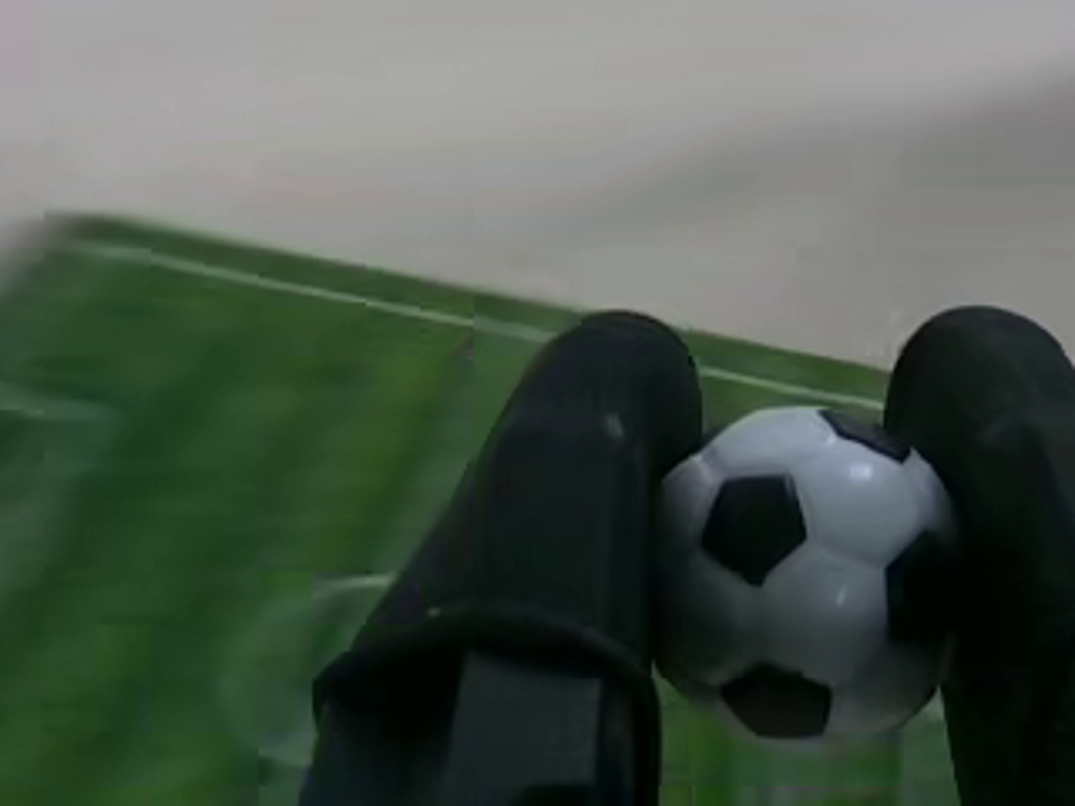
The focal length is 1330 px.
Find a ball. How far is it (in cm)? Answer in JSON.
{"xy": [804, 522], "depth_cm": 8.0}
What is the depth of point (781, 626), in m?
0.078
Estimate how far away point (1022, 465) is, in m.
0.075
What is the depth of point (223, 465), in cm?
25.4
